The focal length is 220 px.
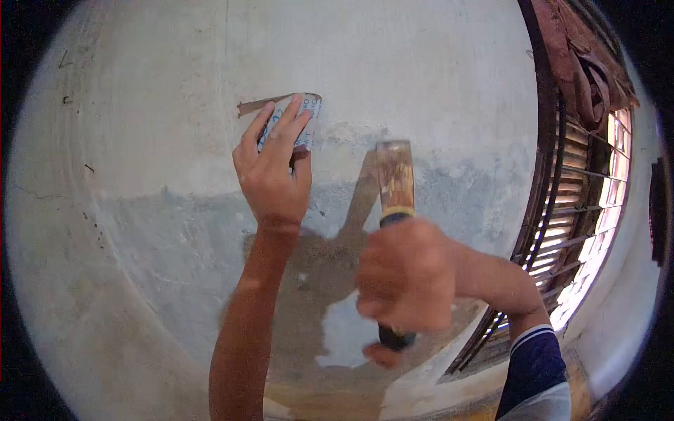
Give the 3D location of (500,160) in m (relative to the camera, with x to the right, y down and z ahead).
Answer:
(0.231, -0.073, 0.233)

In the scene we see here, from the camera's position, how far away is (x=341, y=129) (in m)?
0.233

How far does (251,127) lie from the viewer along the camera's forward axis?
0.668 feet

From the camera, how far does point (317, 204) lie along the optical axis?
273 mm

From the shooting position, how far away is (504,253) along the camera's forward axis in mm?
299

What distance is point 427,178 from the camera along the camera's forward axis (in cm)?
25.2

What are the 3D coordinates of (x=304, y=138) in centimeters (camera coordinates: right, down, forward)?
(-3.5, -7.7, 21.7)

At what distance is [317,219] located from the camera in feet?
0.920

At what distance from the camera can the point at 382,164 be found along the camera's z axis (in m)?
0.206

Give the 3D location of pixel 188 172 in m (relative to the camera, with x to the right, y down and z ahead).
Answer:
(-0.217, -0.058, 0.257)

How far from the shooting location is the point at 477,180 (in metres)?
0.249

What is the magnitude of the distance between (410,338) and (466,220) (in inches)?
8.54

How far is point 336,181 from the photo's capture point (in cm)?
25.9
